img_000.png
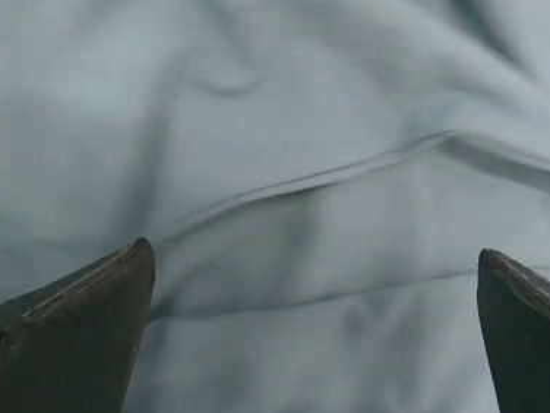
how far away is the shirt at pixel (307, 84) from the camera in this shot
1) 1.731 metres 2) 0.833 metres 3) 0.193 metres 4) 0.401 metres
3)
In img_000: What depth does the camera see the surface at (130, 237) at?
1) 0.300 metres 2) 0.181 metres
2)
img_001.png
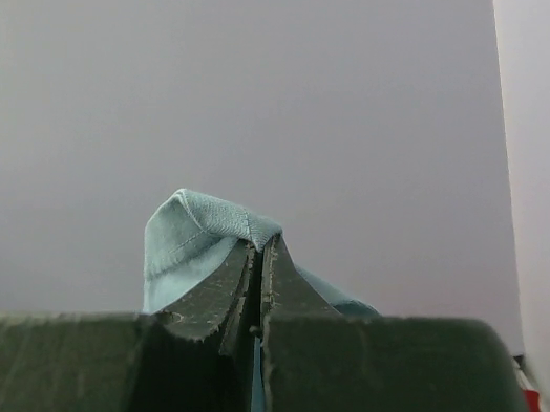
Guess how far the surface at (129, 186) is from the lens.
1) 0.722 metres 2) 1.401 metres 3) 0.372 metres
1)
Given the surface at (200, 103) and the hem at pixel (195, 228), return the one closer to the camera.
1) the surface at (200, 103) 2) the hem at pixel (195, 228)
2)
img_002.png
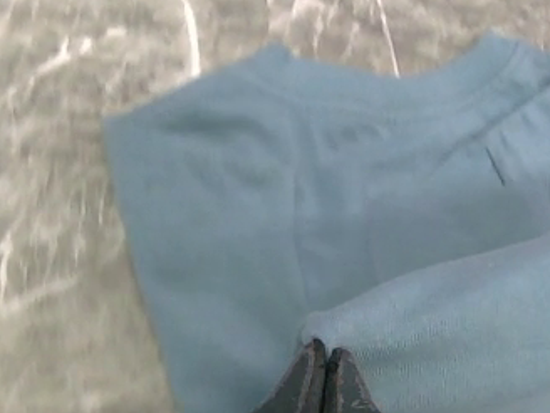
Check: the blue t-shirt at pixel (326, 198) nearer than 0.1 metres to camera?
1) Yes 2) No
2)
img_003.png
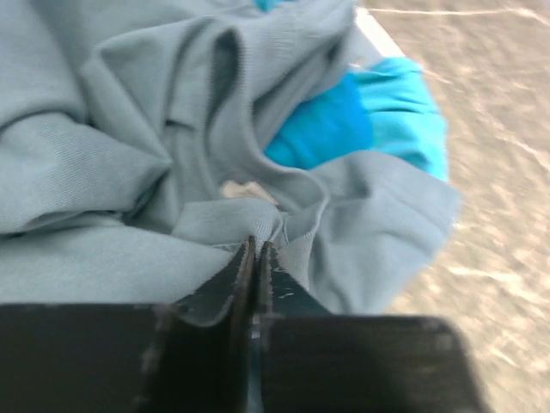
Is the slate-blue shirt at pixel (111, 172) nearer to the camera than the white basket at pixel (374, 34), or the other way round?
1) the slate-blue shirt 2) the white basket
1)
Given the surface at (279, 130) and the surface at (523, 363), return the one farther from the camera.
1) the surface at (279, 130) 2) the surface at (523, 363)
2)
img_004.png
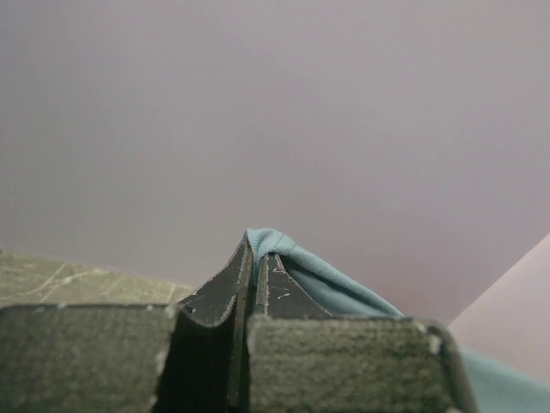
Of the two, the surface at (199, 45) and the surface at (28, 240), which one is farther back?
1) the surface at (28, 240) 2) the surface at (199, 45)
1)
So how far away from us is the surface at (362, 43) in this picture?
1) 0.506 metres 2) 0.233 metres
1)
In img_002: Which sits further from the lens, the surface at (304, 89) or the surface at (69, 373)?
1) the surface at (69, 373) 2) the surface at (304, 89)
2)
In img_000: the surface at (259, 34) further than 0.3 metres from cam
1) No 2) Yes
1)
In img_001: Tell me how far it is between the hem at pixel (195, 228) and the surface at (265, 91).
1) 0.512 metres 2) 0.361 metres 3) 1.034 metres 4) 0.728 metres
1)
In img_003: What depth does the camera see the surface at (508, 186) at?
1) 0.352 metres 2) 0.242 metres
1)
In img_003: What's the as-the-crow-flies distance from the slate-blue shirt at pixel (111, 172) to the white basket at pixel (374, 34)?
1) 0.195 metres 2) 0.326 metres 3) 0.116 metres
1)
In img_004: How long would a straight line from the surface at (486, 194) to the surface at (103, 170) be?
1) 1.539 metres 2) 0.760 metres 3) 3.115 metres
2)
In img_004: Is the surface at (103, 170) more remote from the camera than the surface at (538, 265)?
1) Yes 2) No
2)
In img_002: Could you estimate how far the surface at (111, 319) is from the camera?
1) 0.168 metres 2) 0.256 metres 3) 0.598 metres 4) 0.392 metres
2)
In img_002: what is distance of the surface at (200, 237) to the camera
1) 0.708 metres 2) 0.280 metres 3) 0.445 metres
2)
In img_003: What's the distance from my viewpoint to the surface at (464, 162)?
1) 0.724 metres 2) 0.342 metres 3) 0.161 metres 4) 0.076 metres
2)
